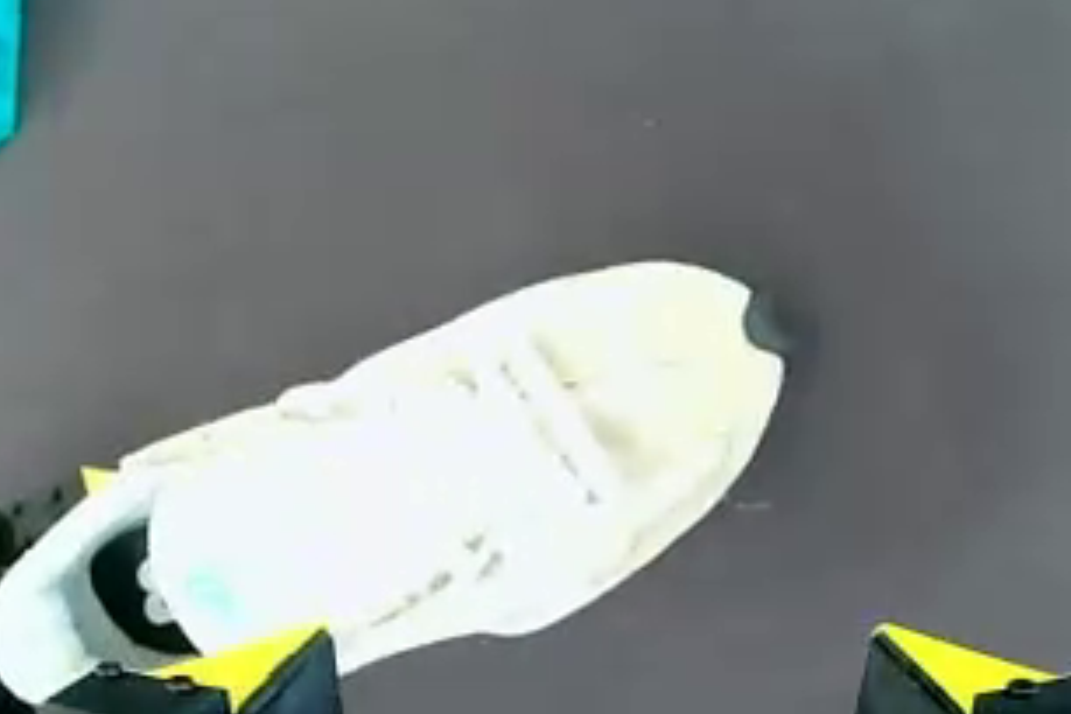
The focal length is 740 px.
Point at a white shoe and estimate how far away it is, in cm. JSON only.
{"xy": [502, 463], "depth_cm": 19.1}
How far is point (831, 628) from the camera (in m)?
0.27
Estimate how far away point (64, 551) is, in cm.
19.9
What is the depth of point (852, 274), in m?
0.28
